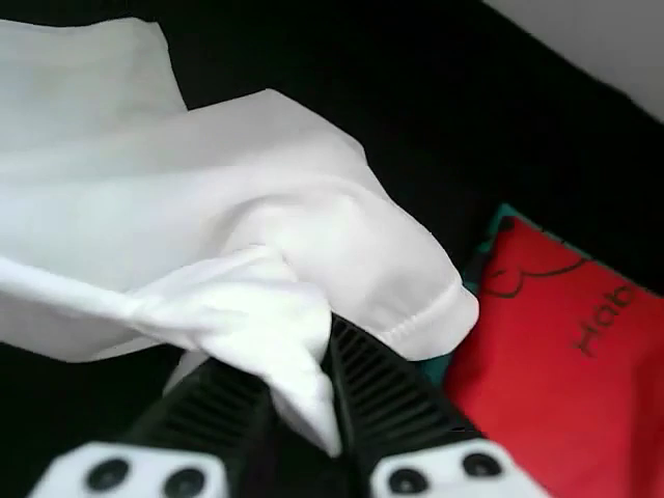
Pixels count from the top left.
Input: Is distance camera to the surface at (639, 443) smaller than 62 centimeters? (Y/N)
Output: Y.
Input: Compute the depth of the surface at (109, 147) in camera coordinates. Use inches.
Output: 8.3
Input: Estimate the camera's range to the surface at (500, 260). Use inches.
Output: 10.6
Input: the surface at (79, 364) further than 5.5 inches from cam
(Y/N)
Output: Y.
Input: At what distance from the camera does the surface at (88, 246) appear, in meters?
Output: 0.178
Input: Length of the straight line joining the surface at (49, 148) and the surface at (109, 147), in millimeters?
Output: 24
